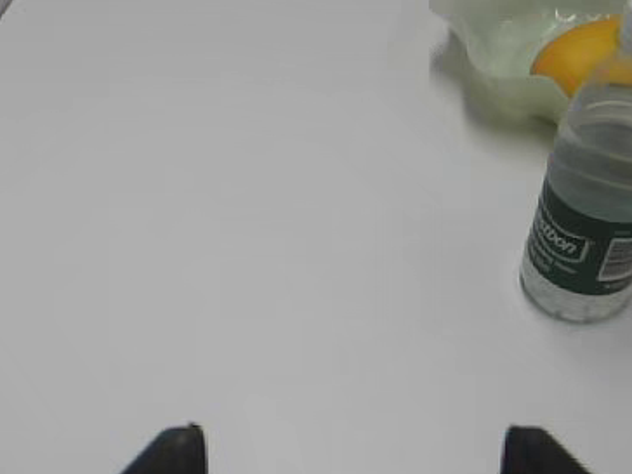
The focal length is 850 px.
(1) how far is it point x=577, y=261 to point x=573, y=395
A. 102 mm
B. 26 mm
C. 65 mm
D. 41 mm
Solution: C
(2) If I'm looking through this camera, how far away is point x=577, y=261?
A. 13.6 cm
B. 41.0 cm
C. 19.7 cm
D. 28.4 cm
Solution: B
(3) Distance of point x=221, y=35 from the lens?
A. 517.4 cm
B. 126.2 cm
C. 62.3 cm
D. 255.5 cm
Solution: C
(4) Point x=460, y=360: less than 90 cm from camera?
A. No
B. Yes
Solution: B
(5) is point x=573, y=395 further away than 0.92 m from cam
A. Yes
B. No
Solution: B
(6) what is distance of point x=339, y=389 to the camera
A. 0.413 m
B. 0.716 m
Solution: A
